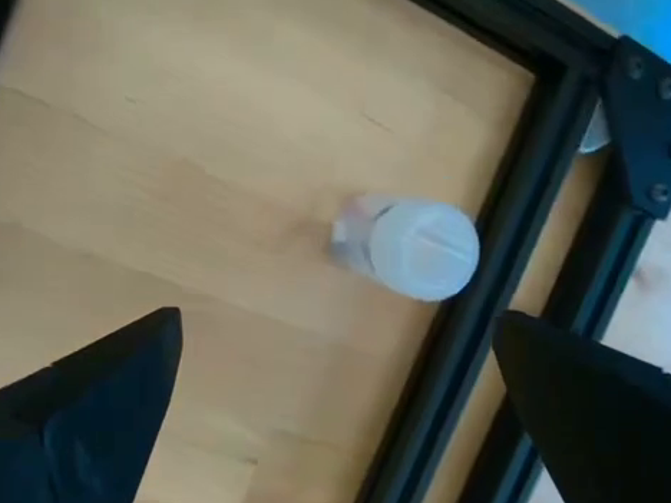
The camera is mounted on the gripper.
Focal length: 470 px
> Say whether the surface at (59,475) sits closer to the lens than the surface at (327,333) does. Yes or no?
yes
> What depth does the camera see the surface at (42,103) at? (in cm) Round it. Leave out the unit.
16
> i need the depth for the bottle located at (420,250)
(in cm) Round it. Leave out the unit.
15
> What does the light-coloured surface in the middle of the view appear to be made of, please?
It appears to be made of wood.
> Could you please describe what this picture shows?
A small container with a white lid sits on a light wooden surface beside a black frame, with the dark fingers of a gripper reaching in from the lower left and right.
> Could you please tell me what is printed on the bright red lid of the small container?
The lid is actually white rather than red, and no printing can be made out on it.
